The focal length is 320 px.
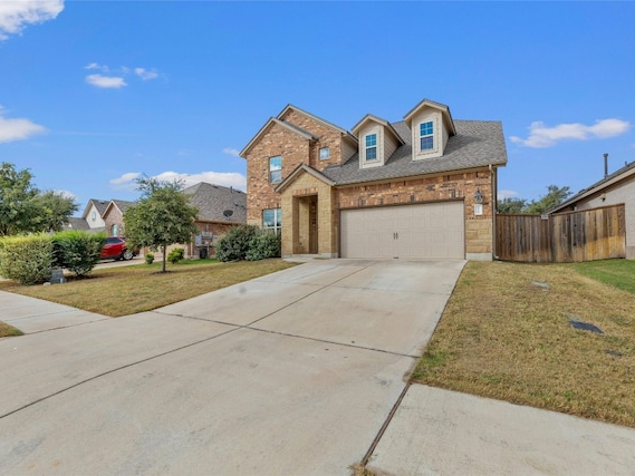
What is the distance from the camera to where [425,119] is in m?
13.7

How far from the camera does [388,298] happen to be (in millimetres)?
6809

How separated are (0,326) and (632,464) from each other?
8575 mm

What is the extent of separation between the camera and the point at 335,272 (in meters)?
10.0

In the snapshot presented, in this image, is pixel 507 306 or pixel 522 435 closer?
pixel 522 435

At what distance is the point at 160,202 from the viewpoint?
12607mm

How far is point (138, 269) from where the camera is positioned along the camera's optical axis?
50.7ft

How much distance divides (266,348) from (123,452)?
2.23m

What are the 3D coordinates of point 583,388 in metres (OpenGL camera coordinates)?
(2.54, -1.44, -3.17)

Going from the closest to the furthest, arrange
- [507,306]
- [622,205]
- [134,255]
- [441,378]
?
[441,378], [507,306], [622,205], [134,255]

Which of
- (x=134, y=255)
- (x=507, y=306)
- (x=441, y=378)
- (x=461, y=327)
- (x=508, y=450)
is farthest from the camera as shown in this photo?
(x=134, y=255)

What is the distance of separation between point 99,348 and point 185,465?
3213 millimetres

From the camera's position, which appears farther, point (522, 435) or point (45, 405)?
point (45, 405)

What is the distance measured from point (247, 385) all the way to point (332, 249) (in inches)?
428

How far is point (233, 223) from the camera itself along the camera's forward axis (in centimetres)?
2427

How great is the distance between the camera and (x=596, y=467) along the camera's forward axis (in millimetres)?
2191

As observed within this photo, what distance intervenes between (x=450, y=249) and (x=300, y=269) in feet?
19.1

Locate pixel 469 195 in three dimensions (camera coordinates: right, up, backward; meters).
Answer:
(5.62, 1.58, -12.13)

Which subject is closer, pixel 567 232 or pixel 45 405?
pixel 45 405

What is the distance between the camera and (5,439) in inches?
97.6

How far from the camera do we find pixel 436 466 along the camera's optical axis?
7.12 ft

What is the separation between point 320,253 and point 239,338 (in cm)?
954

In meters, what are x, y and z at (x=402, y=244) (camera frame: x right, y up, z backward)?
(3.43, -0.27, -13.18)
